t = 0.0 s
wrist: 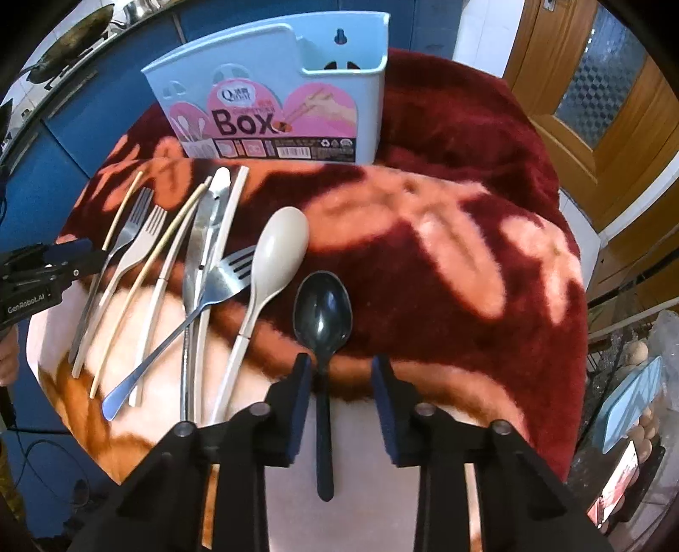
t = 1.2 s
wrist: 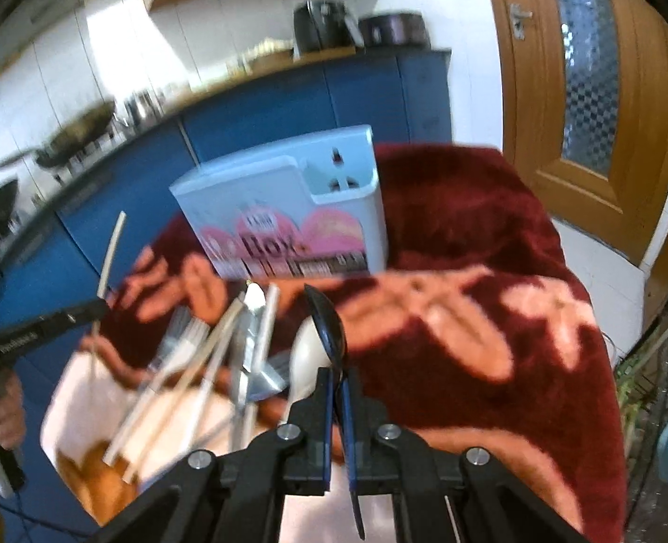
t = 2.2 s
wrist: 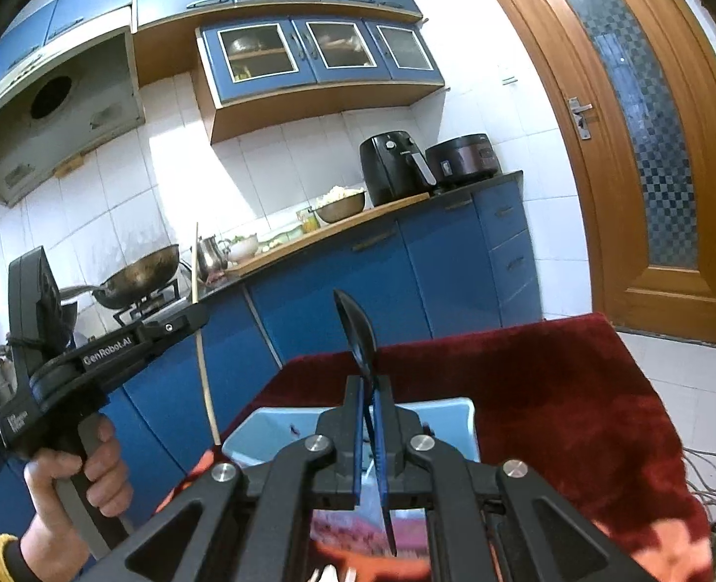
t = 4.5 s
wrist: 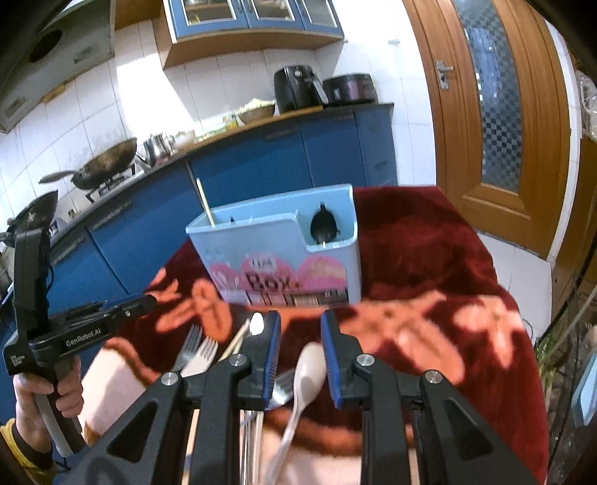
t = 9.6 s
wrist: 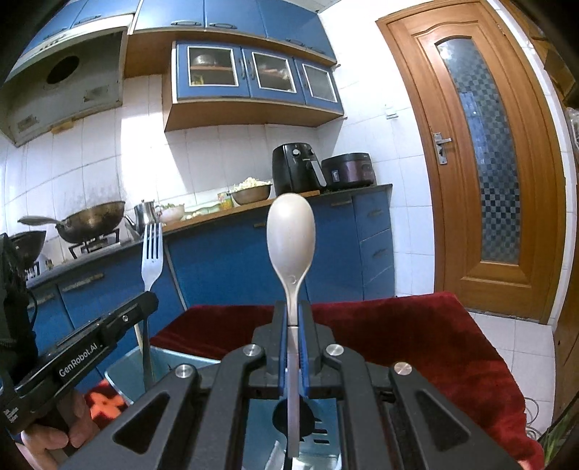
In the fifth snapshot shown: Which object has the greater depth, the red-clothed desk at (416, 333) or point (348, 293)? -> point (348, 293)
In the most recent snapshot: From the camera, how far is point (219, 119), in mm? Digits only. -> 997
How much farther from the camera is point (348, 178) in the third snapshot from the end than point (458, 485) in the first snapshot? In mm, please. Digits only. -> 1278
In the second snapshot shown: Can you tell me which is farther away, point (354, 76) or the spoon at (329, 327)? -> point (354, 76)
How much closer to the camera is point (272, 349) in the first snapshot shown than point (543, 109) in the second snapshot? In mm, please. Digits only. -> 730
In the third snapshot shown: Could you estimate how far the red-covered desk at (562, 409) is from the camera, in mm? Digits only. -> 228
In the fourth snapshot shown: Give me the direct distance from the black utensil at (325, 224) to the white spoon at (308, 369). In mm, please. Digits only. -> 152
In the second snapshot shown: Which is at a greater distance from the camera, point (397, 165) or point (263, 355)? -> point (397, 165)
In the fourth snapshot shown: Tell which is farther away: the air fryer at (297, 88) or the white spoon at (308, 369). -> air fryer
